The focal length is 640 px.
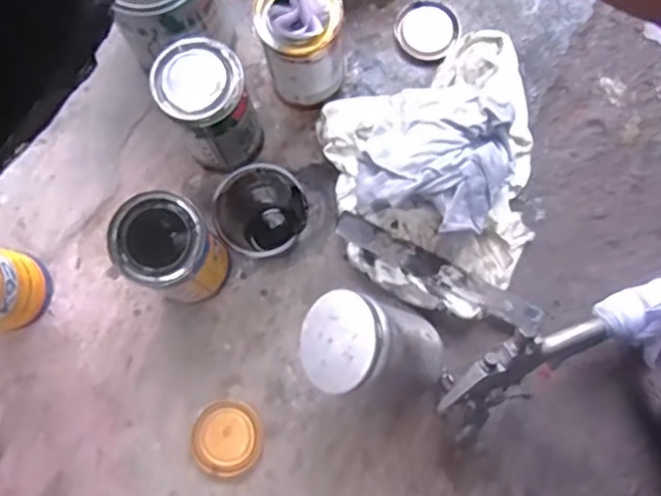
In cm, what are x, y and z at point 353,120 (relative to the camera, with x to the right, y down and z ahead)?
(2.2, -11.9, 59.3)

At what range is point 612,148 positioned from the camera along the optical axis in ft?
2.051

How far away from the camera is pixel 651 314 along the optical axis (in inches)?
20.61

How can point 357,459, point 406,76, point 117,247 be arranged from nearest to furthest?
point 117,247 < point 357,459 < point 406,76

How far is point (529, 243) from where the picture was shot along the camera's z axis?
0.613 meters

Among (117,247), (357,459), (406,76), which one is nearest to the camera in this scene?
(117,247)

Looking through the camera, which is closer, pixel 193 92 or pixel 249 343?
pixel 193 92

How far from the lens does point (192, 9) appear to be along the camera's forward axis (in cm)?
54.8

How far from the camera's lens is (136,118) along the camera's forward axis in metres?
0.641

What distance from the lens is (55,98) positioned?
11.59 inches

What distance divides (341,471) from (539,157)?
354mm

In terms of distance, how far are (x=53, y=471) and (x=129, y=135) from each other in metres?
0.326

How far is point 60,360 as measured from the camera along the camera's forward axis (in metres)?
0.600

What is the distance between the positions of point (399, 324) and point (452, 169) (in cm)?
13.6

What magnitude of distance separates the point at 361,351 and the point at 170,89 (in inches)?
9.92

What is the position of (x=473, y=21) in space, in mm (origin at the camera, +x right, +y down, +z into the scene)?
(147, -233, 652)

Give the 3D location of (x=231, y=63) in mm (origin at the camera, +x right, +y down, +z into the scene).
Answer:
(-78, -146, 506)

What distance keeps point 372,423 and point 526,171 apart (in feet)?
0.926

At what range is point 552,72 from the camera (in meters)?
0.637

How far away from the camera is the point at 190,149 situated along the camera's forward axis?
2.055ft

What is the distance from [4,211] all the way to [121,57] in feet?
0.622

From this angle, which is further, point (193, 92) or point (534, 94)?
point (534, 94)

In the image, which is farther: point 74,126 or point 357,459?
point 74,126
